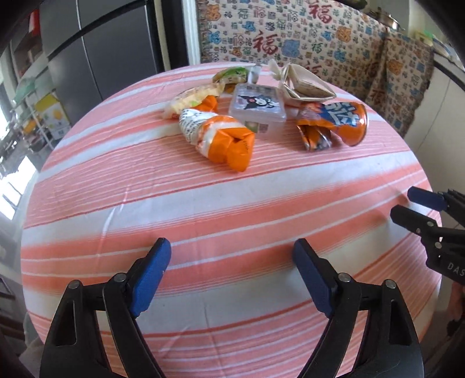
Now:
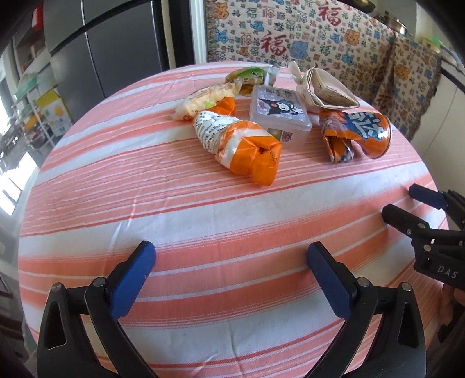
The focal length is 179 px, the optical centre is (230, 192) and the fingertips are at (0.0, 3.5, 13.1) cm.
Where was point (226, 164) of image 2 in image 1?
[205, 154]
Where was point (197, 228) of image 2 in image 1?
[178, 209]
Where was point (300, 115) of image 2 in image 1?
[276, 108]
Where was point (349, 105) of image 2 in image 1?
[326, 97]
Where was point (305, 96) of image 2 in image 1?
[283, 90]
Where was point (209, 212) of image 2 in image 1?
[189, 196]
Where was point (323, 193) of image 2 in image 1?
[298, 178]
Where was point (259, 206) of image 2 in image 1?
[234, 189]
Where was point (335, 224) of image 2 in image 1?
[308, 206]
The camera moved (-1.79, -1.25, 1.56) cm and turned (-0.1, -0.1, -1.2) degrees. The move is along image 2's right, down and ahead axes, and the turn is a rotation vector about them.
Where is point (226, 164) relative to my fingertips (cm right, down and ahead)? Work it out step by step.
In image 1: (205, 154)
Lens distortion: small
Corrected for the turn = (205, 154) rotated by (0.1, 0.1, 1.2) degrees = (206, 153)
Shift in x = 206 - 226 = -20 px
Pixels from centre = 206 - 230 = -24 px
Depth = (focal length * move right - pixels from centre * move ahead) / shift = (179 * (-1.79) - (-24) * 1.56) / (-20) = (-320.41 - (-37.44)) / (-20) = -282.97 / (-20) = 14.1 cm
Right of the camera = (x - centre x) * depth / focal length = (226 - 230) * 14.1 / 179 = -0.3 cm
Down from the camera = (y - centre y) * depth / focal length = (164 - 192) * 14.1 / 179 = -2.2 cm
Offset = (right, down, depth) - fingertips = (-0.3, -2.2, 14.1) - (0.0, 3.5, 13.1) = (-0.3, -5.7, 1.0) cm
Between the fingers? no
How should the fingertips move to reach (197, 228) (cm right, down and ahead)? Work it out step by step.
In image 1: (178, 209)
Lens distortion: small
Corrected for the turn = (178, 209) rotated by (0.1, 0.1, 1.2) degrees = (178, 208)
Shift in y = 208 - 228 = -20 px
Pixels from centre = 208 - 192 = 16 px
Depth = (focal length * move down - pixels from centre * move ahead) / shift = (179 * (-1.25) - 16 * 1.56) / (-20) = (-223.75 - 24.96) / (-20) = -248.71 / (-20) = 12.4 cm
Right of the camera ~ -2.4 cm
Down from the camera ~ 2.6 cm
Offset = (right, down, depth) - fingertips = (-2.4, 2.6, 12.4) - (0.0, 3.5, 13.1) = (-2.4, -0.9, -0.7) cm
Between the fingers? maybe
